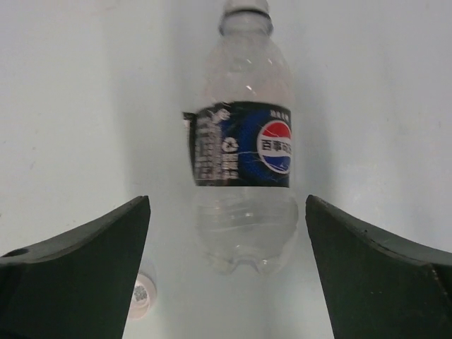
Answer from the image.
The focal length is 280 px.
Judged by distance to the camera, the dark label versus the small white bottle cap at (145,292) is closer.
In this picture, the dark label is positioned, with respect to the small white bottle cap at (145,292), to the right.
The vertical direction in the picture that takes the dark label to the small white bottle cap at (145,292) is down.
